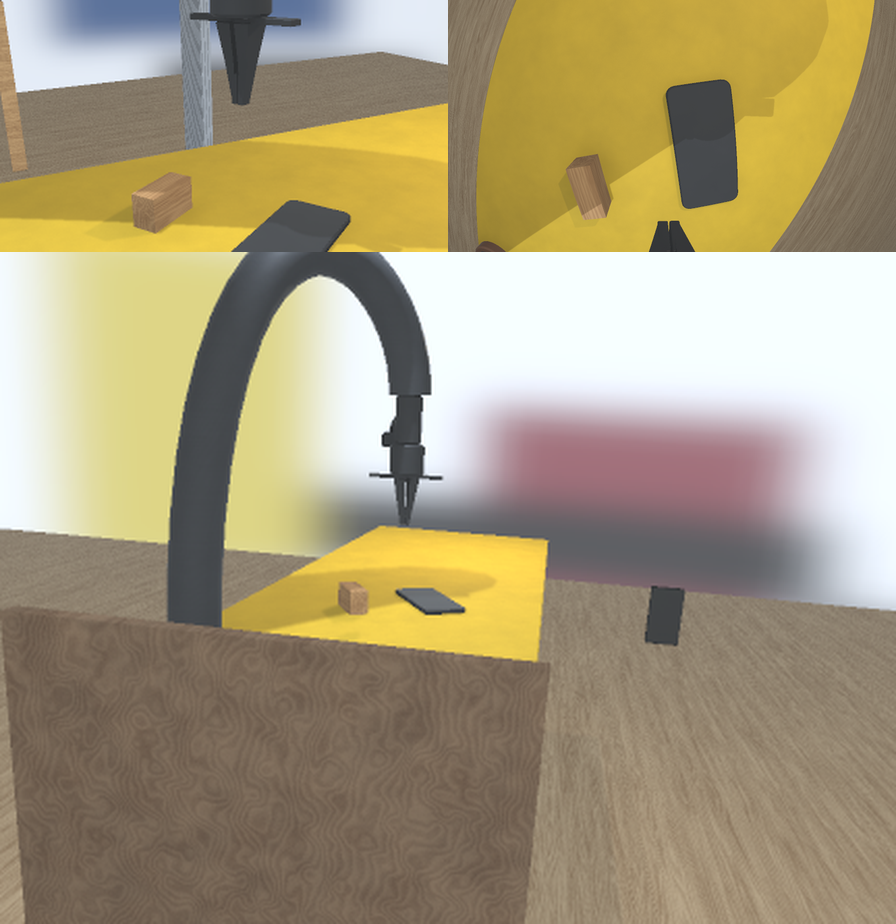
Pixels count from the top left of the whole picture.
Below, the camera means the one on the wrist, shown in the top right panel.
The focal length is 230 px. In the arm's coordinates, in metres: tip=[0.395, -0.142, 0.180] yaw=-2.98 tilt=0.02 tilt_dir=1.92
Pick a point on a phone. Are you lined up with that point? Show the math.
Phone: at (704, 142)
Going straight down, the gripper lands at: (661, 157)
Gap right in the picture ≈ 0.051 m
Gap up in the picture ≈ 0.021 m
Picture right, in the arm's axes = (cos(yaw), sin(yaw)) = (cos(-2.98), sin(-2.98)) = (-0.987, -0.161)
Picture up, in the arm's axes = (-sin(yaw), cos(yaw)) = (0.161, -0.987)
Move = gap right × picture right + gap up × picture up = 0.051 × (-0.987, -0.161) + 0.021 × (0.161, -0.987) = (-0.047, -0.029) m
Target = tip + move = (0.395, -0.142) + (-0.047, -0.029) = (0.348, -0.171) m
Distance to move = √((-0.047)² + (-0.029)²) = 0.055 m
Lined up (within 0.02 m)? 0.055 ≥ 0.02, so no
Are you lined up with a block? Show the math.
Block: at (589, 187)
Going straight down, the gripper lands at: (661, 157)
Gap right in the picture ≈ -0.082 m
Gap up in the picture ≈ -0.023 m
Picture right, in the arm's axes = (cos(yaw), sin(yaw)) = (cos(-2.98), sin(-2.98)) = (-0.987, -0.161)
Picture up, in the arm's axes = (-sin(yaw), cos(yaw)) = (0.161, -0.987)
Move = gap right × picture right + gap up × picture up = -0.082 × (-0.987, -0.161) + (-0.023) × (0.161, -0.987) = (0.077, 0.036) m
Target = tip + move = (0.395, -0.142) + (0.077, 0.036) = (0.472, -0.106) m
Distance to move = √(0.077² + 0.036²) = 0.085 m
Lined up (within 0.02 m)? 0.085 ≥ 0.02, so no
